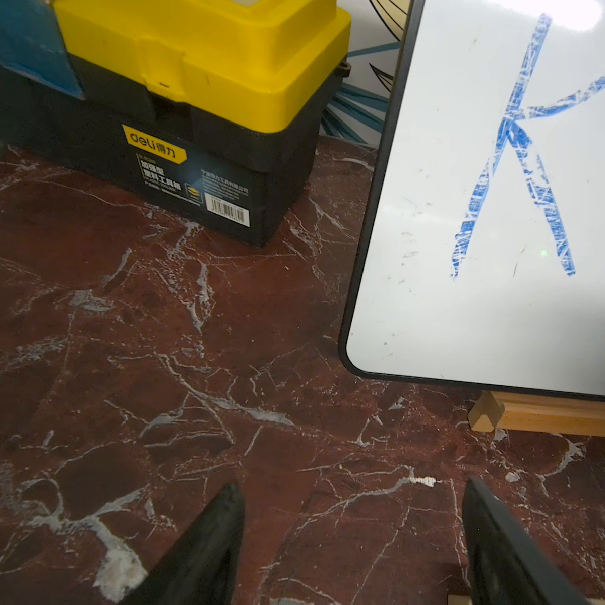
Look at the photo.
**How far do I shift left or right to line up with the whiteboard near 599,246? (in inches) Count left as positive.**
-6

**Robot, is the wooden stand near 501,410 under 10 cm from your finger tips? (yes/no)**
No.

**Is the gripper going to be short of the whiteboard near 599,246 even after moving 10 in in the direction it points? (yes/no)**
No.

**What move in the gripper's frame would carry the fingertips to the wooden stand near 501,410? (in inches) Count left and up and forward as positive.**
(-4, -3, 5)

